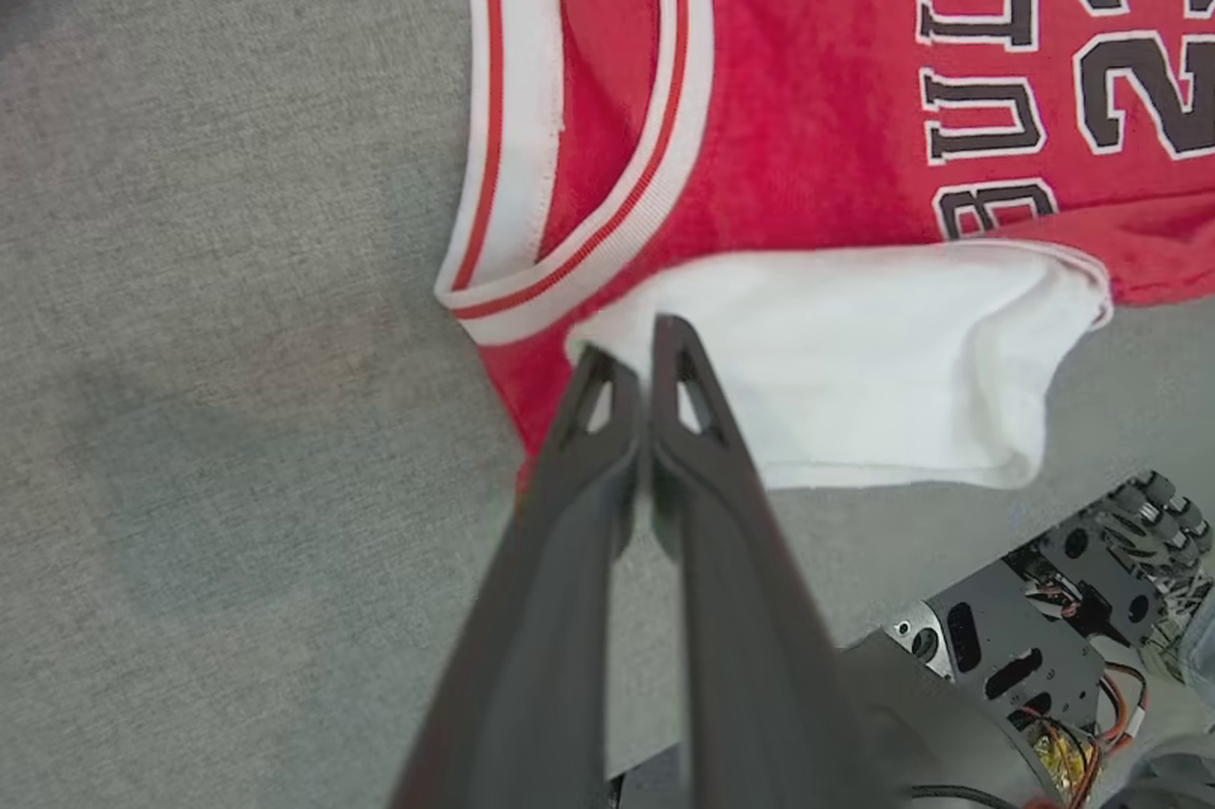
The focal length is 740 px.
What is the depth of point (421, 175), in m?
0.182
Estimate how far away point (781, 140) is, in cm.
21.4
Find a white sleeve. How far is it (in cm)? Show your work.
Location: (887, 347)
Endpoints: (838, 250), (838, 485)
Apparent span = 485 − 250 = 235 px
True span ≈ 5.0 cm
Depth = focal length × true span ÷ apparent span = 740 × 5.0 ÷ 235 = 15.7 cm
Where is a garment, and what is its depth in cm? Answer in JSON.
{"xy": [887, 15], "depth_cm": 22.1}
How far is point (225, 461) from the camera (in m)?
0.176
